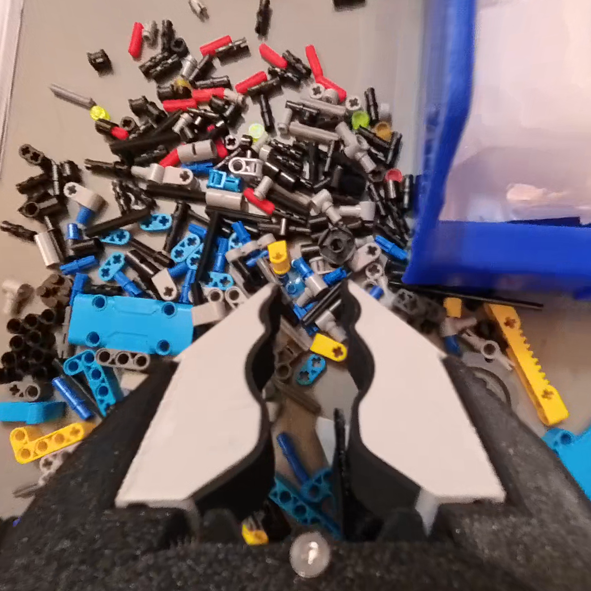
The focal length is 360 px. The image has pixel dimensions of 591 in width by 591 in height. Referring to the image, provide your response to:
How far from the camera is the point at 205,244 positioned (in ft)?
0.539

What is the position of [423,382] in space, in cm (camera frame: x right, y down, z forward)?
(3.1, 2.1, 8.4)

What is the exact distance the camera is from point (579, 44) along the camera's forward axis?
0.334 ft

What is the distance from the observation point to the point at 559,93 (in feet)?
0.343

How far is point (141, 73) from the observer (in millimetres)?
194

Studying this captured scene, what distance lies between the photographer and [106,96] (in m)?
0.193

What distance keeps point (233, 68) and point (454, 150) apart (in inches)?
6.08

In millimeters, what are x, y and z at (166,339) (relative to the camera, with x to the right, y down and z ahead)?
(-56, 21, 159)

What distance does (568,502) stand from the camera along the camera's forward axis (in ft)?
0.185

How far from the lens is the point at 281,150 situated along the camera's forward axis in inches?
6.79

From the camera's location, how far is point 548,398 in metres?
0.138

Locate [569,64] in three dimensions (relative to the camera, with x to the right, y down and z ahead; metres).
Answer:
(0.077, -0.064, 0.103)

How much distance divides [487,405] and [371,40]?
7.13 inches

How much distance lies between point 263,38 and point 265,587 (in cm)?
21.9

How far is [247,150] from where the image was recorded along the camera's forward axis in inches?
6.83
